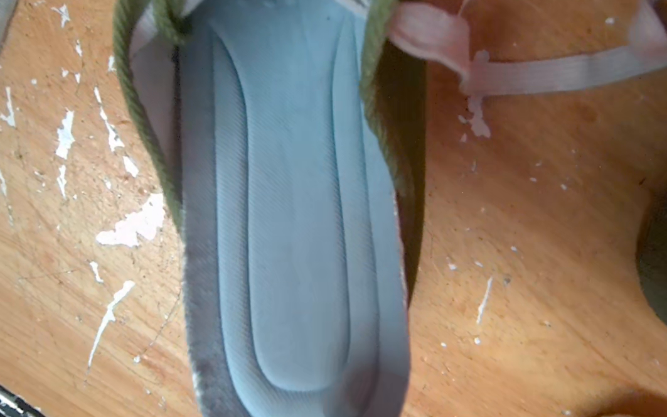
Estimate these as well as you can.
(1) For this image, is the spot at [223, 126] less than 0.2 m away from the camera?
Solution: Yes.
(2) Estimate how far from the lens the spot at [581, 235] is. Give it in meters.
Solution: Around 0.183 m.
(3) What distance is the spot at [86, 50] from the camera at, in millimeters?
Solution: Around 180 mm.
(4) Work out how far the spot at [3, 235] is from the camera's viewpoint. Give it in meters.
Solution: Around 0.198 m.
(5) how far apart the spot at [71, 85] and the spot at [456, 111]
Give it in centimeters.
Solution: Around 16.7 cm.
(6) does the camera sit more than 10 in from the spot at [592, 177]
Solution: No.
